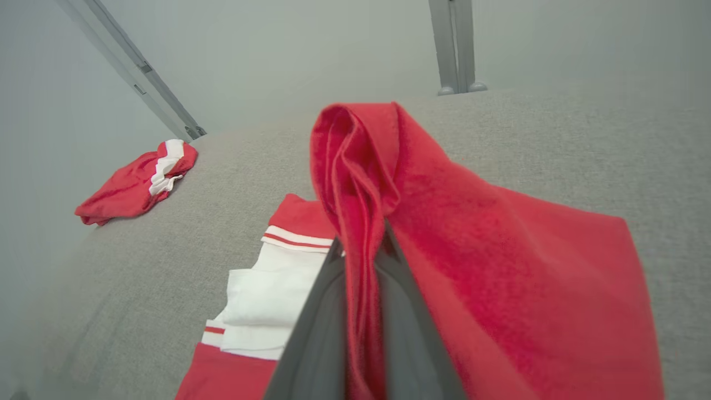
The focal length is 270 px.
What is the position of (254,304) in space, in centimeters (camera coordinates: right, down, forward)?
(-7.1, 7.4, 19.3)

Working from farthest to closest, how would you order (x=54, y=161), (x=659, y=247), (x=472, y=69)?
(x=54, y=161)
(x=472, y=69)
(x=659, y=247)

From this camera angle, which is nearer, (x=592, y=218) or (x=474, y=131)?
(x=592, y=218)

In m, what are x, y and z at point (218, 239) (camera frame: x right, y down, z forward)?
(-0.148, 0.044, 0.297)

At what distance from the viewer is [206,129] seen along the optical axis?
1094mm

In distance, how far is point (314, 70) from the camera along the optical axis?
0.731 m

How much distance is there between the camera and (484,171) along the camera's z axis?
0.769 feet

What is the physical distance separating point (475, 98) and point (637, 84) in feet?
0.507

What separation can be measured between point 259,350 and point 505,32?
64.8 centimetres

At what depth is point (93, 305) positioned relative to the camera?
1.025 feet

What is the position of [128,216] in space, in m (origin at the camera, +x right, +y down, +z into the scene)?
(-0.352, 0.027, 0.417)

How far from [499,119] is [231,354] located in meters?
0.320

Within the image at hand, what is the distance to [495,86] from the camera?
0.598m

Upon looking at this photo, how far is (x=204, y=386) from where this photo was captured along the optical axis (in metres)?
0.182

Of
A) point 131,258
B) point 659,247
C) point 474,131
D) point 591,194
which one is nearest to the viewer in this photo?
point 659,247

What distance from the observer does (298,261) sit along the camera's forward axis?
0.217 m

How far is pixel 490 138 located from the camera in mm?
264

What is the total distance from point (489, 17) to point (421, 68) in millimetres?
162

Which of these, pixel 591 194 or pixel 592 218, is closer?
pixel 592 218

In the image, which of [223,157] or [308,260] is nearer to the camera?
[308,260]

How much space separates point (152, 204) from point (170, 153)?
0.130 meters

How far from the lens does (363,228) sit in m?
0.091

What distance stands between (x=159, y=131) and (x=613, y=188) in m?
1.174
